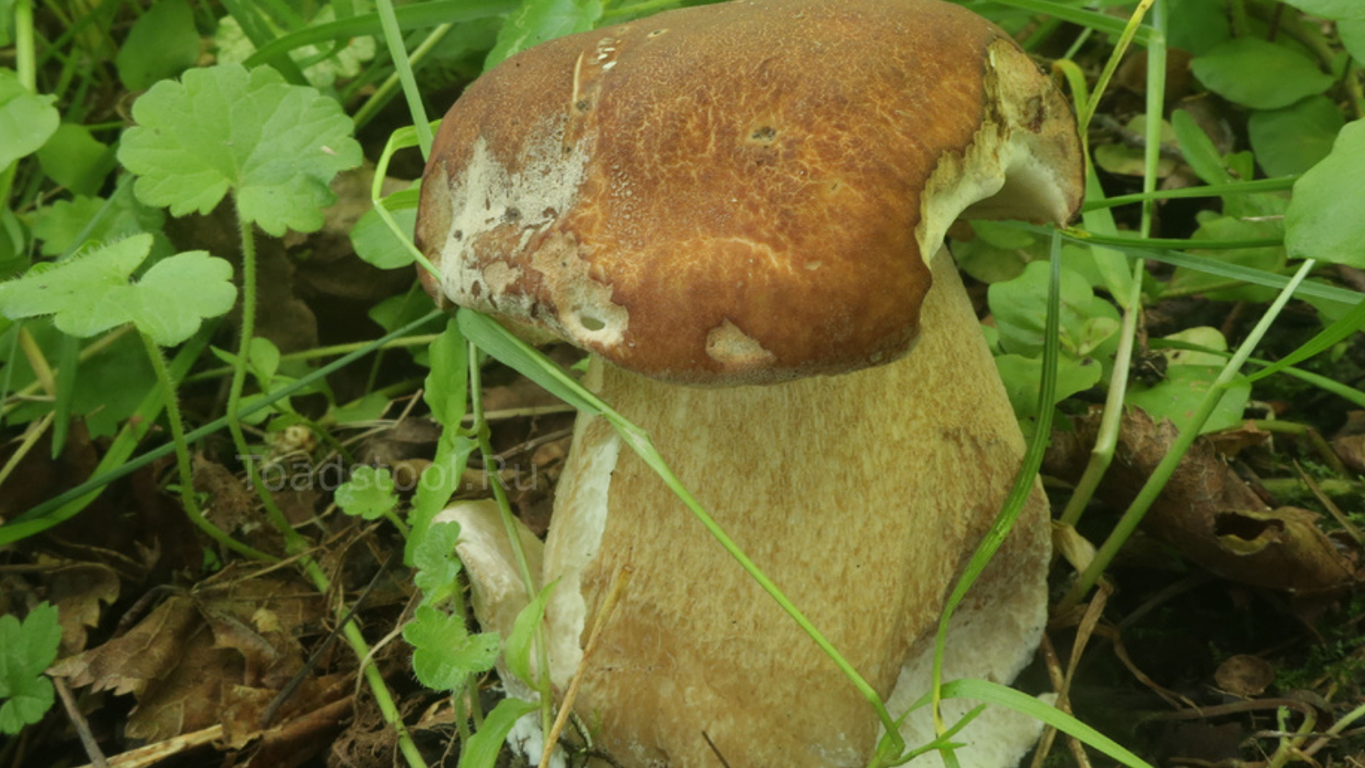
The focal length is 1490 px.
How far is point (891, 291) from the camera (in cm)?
18.7
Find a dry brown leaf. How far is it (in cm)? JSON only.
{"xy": [1210, 512], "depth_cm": 24.8}
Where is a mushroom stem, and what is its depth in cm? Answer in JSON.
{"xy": [821, 542], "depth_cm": 22.4}
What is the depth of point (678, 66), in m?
0.198
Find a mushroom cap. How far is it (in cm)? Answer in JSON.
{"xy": [738, 181], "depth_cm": 18.8}
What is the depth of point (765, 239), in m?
0.185
